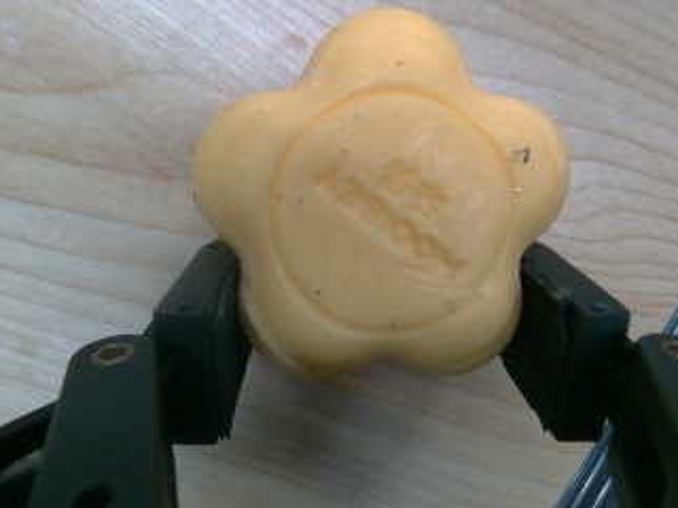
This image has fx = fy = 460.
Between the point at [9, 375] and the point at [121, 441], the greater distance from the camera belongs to the point at [9, 375].
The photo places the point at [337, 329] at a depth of 71 mm.
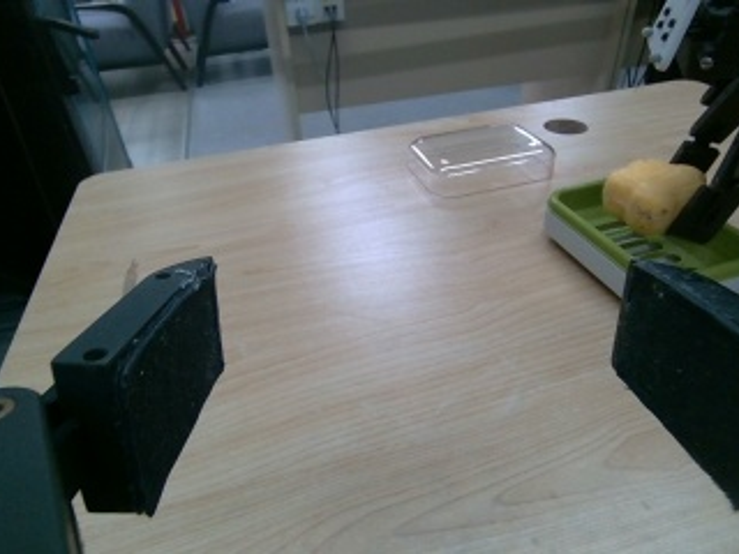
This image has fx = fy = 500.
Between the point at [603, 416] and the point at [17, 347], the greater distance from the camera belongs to the point at [17, 347].
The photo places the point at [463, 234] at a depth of 421 mm.
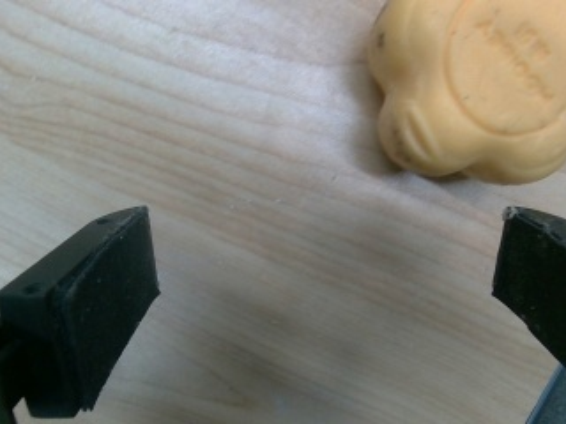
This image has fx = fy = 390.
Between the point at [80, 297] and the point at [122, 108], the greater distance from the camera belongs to the point at [122, 108].
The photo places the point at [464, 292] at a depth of 133 mm.
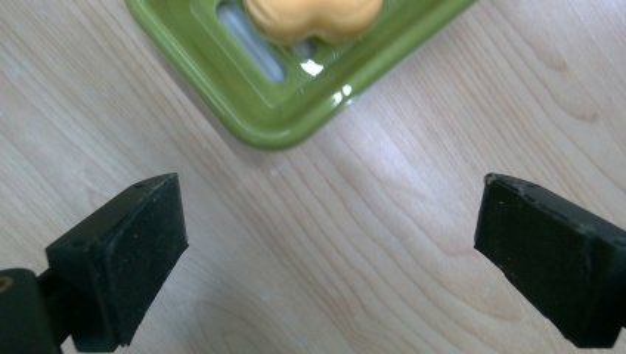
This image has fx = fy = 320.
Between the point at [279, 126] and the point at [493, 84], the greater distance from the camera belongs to the point at [493, 84].
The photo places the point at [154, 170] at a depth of 155 mm.
